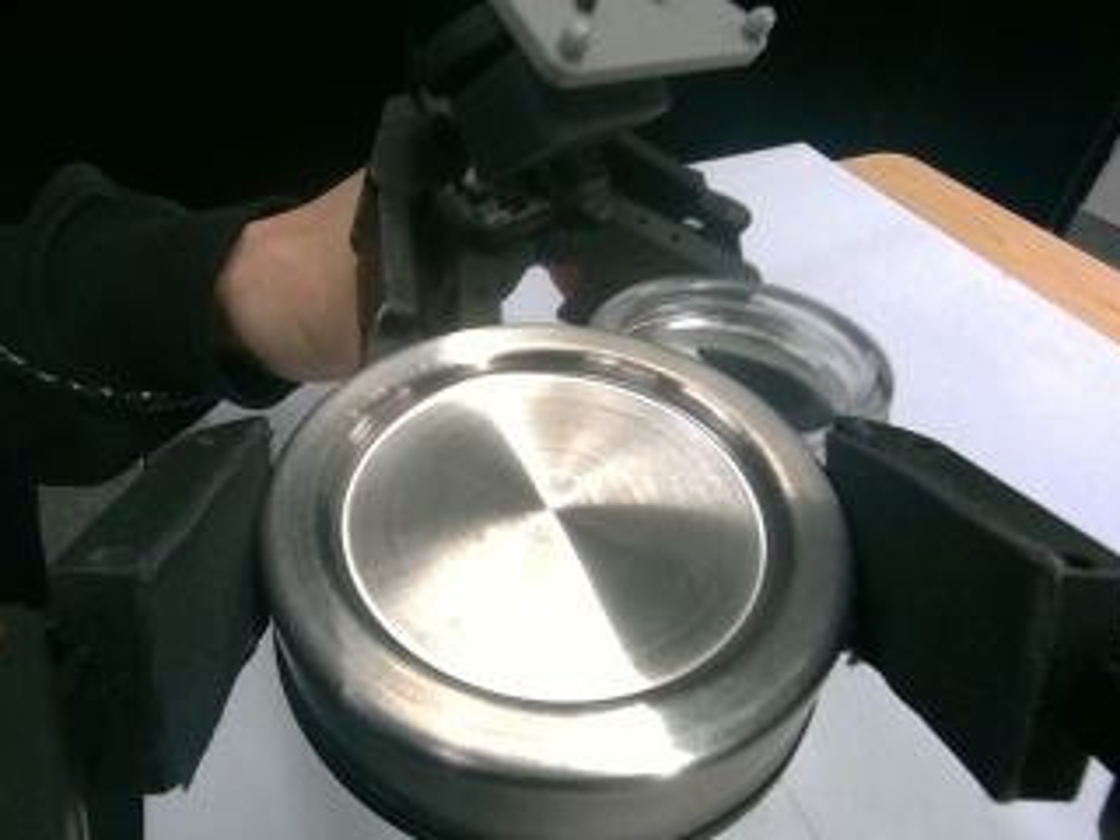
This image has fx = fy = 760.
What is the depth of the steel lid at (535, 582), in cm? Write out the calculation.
Physical span ≈ 6.1 cm
Endpoints: (267, 582), (848, 582)
Span in pixels = 848 - 267 = 581 px
Distance from the camera = focal length · physical span / span in pixels = 760 · 6.1 / 581 = 8.0 cm
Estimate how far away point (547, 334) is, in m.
0.101
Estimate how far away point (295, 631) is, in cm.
7.6
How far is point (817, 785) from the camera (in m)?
0.247
